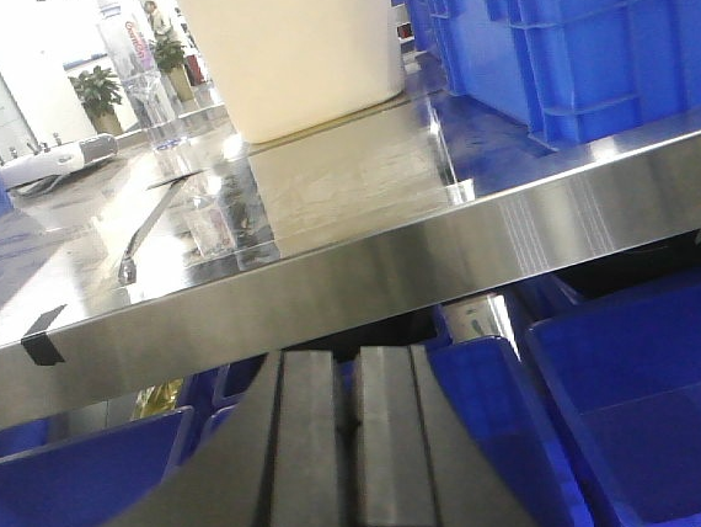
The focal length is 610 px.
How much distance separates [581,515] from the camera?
53.3 cm

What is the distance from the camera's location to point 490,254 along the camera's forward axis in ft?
1.173

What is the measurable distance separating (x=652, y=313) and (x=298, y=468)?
78.3cm

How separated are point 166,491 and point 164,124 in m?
0.950

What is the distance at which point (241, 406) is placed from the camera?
0.100m

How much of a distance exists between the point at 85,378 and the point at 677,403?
0.711m

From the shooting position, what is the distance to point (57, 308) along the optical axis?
0.419 metres

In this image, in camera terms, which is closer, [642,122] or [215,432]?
[215,432]

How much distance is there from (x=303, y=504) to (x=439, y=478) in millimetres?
18

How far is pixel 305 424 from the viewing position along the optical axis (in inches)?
3.69

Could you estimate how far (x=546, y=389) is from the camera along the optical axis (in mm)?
726

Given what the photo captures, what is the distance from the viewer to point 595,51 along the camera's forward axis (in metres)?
0.364

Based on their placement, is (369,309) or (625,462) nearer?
(369,309)

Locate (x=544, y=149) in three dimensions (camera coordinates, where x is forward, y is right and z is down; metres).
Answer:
(0.420, 0.134, -0.079)

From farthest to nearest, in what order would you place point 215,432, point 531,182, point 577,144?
1. point 577,144
2. point 531,182
3. point 215,432

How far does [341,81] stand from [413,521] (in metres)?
0.693

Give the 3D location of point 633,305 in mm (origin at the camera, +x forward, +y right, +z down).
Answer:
(761, 351, 52)

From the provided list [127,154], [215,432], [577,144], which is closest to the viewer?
[215,432]

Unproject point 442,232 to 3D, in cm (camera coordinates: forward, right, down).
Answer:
(35.3, 5.4, -1.8)

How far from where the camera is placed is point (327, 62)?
70.6cm

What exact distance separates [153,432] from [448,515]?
0.847 metres

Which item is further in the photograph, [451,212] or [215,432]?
[451,212]

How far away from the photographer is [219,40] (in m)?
0.685
